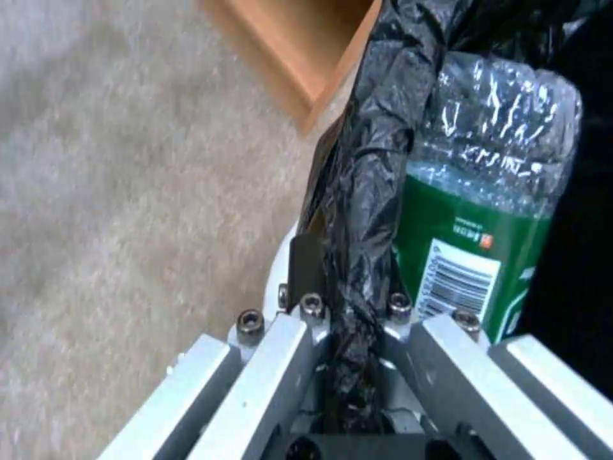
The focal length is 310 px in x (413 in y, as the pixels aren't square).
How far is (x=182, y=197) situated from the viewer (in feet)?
1.449

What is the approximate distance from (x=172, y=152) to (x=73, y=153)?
0.118 metres

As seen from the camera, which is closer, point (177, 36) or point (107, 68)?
point (107, 68)

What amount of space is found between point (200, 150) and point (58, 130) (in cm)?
17.4

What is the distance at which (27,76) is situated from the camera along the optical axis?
1.306 feet

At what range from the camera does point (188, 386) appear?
7.0 cm

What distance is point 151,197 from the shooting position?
423 millimetres

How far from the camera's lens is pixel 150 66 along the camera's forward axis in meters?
0.476

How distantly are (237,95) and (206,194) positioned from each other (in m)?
0.153

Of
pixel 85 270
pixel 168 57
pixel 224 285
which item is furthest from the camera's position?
pixel 168 57

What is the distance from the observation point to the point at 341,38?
58.1 centimetres

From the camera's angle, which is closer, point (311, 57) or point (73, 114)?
point (73, 114)

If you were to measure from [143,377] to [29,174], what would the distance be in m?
0.228

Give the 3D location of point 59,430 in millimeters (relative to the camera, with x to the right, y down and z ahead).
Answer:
(-255, 157, 321)

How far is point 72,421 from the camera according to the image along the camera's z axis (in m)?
0.327

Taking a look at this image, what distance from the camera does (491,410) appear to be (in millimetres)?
60

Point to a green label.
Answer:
(479, 243)

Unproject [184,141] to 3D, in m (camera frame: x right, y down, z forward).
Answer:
(-0.180, -0.099, 0.466)
